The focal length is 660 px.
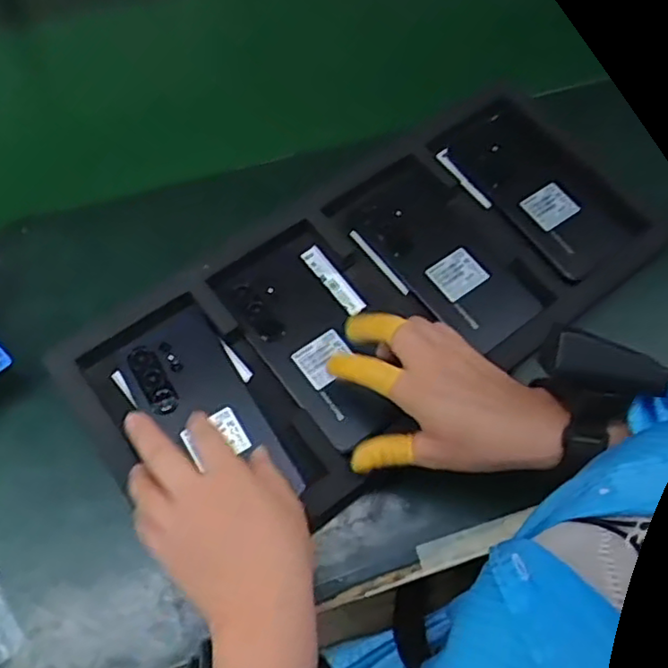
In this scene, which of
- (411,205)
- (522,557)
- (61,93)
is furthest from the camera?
(61,93)

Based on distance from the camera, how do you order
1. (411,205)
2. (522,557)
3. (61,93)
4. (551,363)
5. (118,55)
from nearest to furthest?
(522,557) → (551,363) → (411,205) → (118,55) → (61,93)

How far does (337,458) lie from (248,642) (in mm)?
156

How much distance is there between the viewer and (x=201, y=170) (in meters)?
1.444

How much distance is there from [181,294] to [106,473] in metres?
0.148

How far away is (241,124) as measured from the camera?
1277 millimetres

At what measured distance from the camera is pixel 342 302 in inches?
21.21

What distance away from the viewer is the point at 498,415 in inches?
16.38

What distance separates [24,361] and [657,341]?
53.6cm

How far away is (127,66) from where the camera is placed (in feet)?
3.937

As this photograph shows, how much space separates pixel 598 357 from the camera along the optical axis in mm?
387

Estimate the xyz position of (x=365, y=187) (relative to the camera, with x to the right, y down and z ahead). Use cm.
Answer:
(2.7, -12.7, 56.7)

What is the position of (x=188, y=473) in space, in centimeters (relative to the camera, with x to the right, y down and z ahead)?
(-8.5, 8.1, 38.2)

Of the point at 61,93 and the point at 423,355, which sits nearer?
the point at 423,355

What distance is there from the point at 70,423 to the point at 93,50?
96.5 centimetres

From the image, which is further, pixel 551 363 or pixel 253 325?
pixel 253 325

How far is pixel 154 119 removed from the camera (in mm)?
1323

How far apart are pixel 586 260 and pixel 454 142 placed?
0.156m

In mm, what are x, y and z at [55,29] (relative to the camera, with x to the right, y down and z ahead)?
(-524, -575, 1237)

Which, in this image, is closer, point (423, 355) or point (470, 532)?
point (423, 355)

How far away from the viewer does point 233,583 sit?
13.70 inches

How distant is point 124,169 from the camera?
1475 mm

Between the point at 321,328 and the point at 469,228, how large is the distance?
0.521 ft
